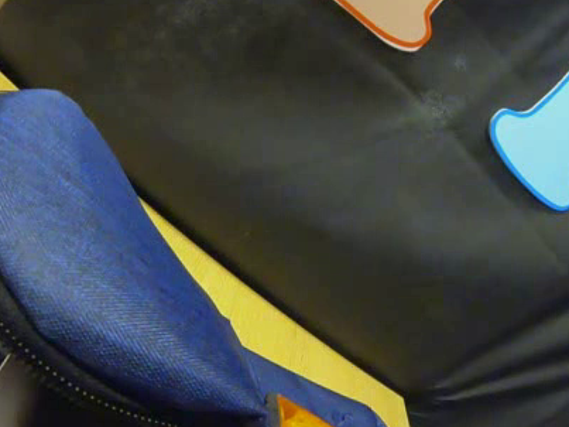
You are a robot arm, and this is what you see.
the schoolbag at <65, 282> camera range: 3.9 in
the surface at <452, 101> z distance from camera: 17.4 in
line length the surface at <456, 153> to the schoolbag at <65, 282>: 17.7 in
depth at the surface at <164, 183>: 20.5 in
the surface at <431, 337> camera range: 22.5 in
